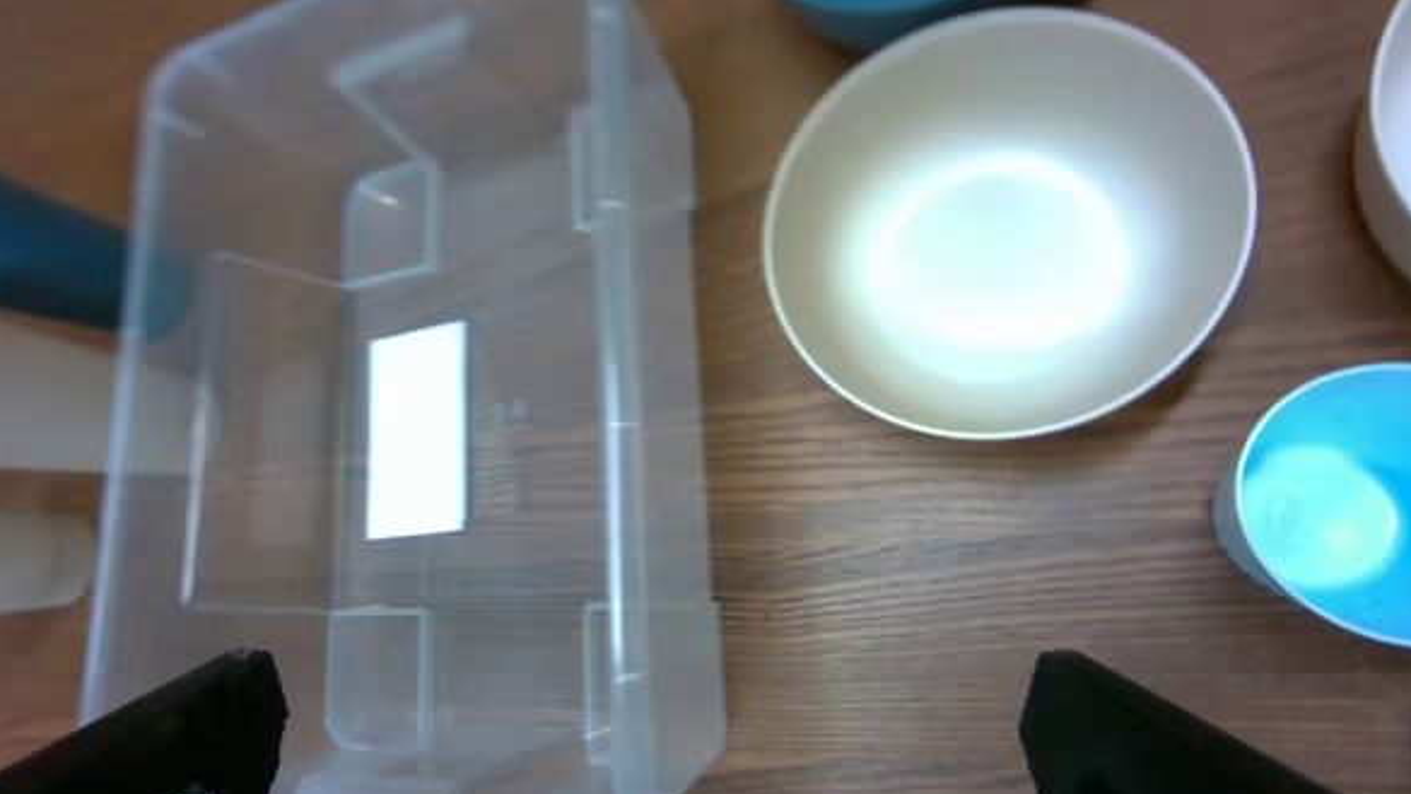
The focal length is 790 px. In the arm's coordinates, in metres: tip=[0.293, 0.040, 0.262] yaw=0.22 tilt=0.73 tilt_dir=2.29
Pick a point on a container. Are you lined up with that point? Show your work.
Container: at (425, 532)
Going straight down, the gripper lands at: (892, 602)
Offset right in the picture: about -0.257 m
Offset up in the picture: about 0.034 m
Picture right, in the arm's axes = (cos(yaw), sin(yaw)) = (cos(0.22), sin(0.22)) = (0.976, 0.218)
Picture up, in the arm's axes = (-sin(yaw), cos(yaw)) = (-0.218, 0.976)
Move = offset right * picture right + offset up * picture up = -0.257 * (0.976, 0.218) + 0.034 * (-0.218, 0.976) = (-0.258, -0.023) m
New position = tip + move = (0.293, 0.040) + (-0.258, -0.023) = (0.035, 0.017) m
Distance to move = sqrt((-0.258)^2 + (-0.023)^2) = 0.259 m
Lined up (within 0.02 m)? 0.259 >= 0.02, so no
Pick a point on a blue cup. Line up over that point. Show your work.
Blue cup: at (1315, 512)
Going straight down, the gripper lands at: (892, 602)
Offset right in the picture: about 0.150 m
Offset up in the picture: about 0.035 m
Picture right, in the arm's axes = (cos(yaw), sin(yaw)) = (cos(0.22), sin(0.22)) = (0.976, 0.218)
Picture up, in the arm's axes = (-sin(yaw), cos(yaw)) = (-0.218, 0.976)
Move = offset right * picture right + offset up * picture up = 0.150 * (0.976, 0.218) + 0.035 * (-0.218, 0.976) = (0.139, 0.067) m
New position = tip + move = (0.293, 0.040) + (0.139, 0.067) = (0.432, 0.107) m
Distance to move = sqrt(0.139^2 + 0.067^2) = 0.154 m
Already lined up (within 0.02 m)? 0.154 >= 0.02, so no
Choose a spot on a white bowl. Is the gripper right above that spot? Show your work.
White bowl: at (1011, 203)
Going straight down, the gripper lands at: (892, 602)
Offset right in the picture: about 0.061 m
Offset up in the picture: about 0.174 m
Picture right, in the arm's axes = (cos(yaw), sin(yaw)) = (cos(0.22), sin(0.22)) = (0.976, 0.218)
Picture up, in the arm's axes = (-sin(yaw), cos(yaw)) = (-0.218, 0.976)
Move = offset right * picture right + offset up * picture up = 0.061 * (0.976, 0.218) + 0.174 * (-0.218, 0.976) = (0.022, 0.183) m
New position = tip + move = (0.293, 0.040) + (0.022, 0.183) = (0.315, 0.223) m
Distance to move = sqrt(0.022^2 + 0.183^2) = 0.184 m
Lined up (within 0.02 m)? 0.184 >= 0.02, so no
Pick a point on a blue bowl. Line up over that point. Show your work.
Blue bowl: at (859, 13)
Going straight down, the gripper lands at: (892, 602)
Offset right in the picture: about 0.007 m, after correcting for the viewing angle (in raw pixels, the point is left of the landing spot)
Offset up in the picture: about 0.244 m
Picture right, in the arm's axes = (cos(yaw), sin(yaw)) = (cos(0.22), sin(0.22)) = (0.976, 0.218)
Picture up, in the arm's axes = (-sin(yaw), cos(yaw)) = (-0.218, 0.976)
Move = offset right * picture right + offset up * picture up = 0.007 * (0.976, 0.218) + 0.244 * (-0.218, 0.976) = (-0.046, 0.240) m
New position = tip + move = (0.293, 0.040) + (-0.046, 0.240) = (0.247, 0.280) m
Distance to move = sqrt((-0.046)^2 + 0.240^2) = 0.244 m
Already lined up (within 0.02 m)? 0.244 >= 0.02, so no
